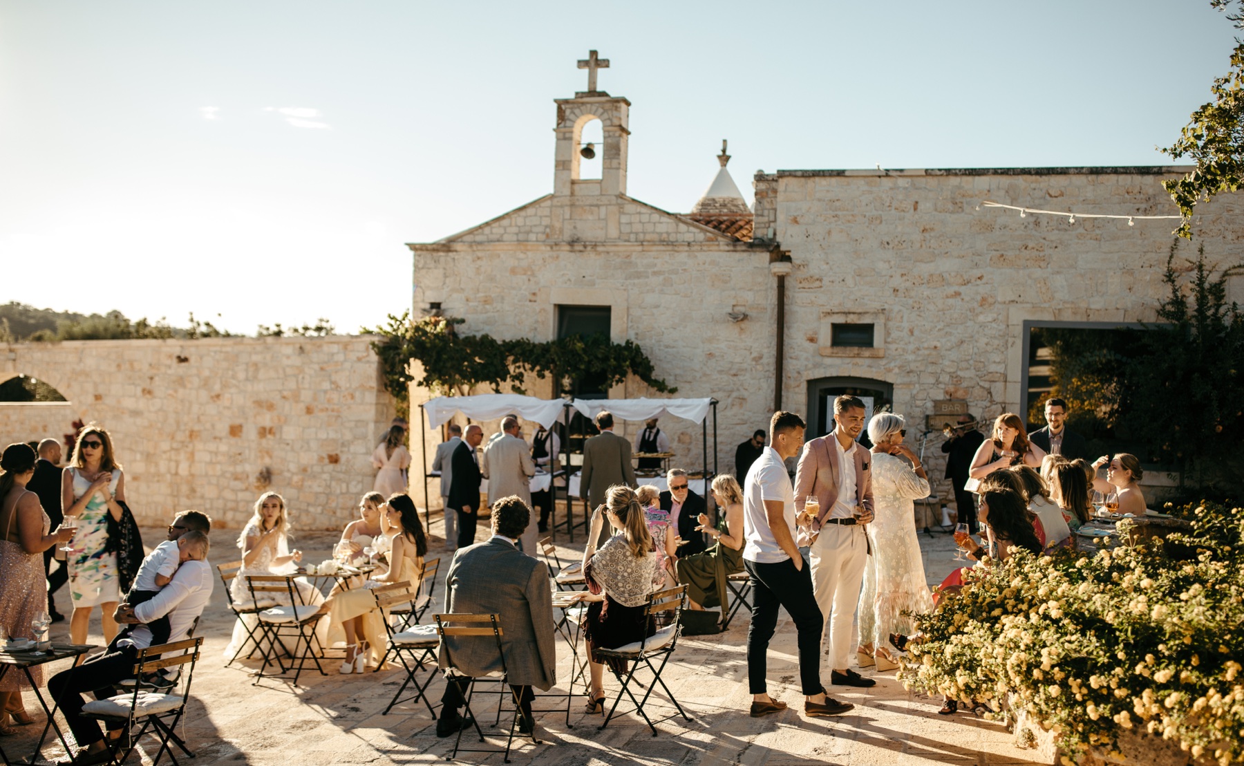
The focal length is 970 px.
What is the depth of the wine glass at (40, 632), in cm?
537.5
